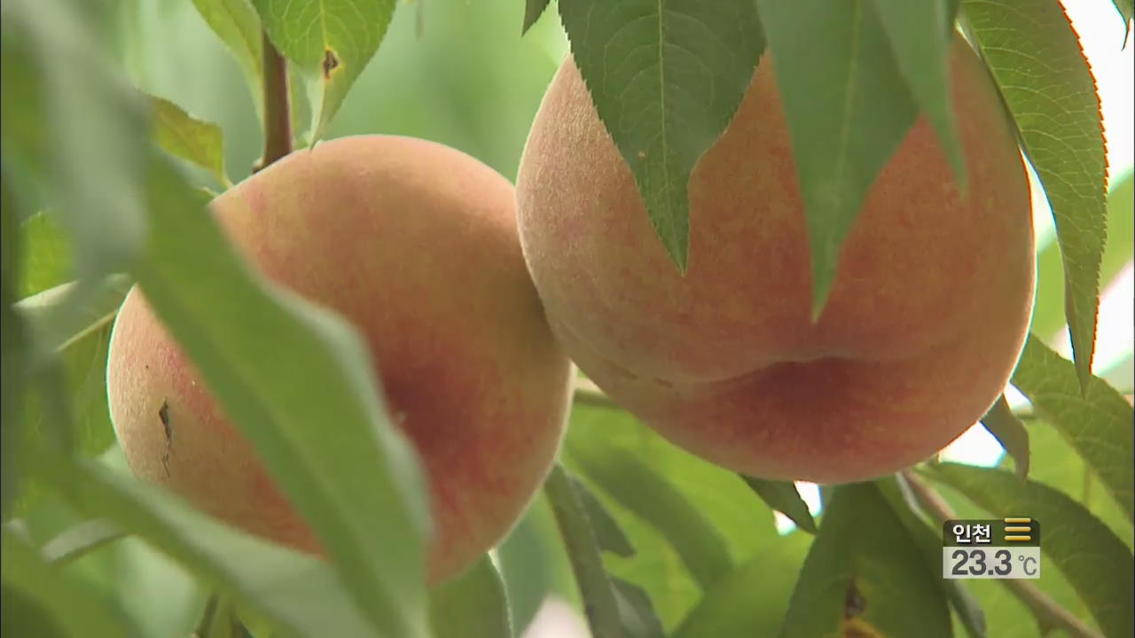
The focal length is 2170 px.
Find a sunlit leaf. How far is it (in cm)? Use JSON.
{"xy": [190, 137], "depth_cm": 39.5}
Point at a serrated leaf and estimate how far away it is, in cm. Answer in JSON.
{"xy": [657, 508], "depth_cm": 44.7}
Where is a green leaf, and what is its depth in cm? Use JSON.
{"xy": [74, 361], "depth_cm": 38.2}
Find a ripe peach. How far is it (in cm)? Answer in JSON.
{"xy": [757, 289], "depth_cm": 31.2}
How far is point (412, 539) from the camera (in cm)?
21.4
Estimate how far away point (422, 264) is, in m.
0.33
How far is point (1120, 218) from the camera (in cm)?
52.0
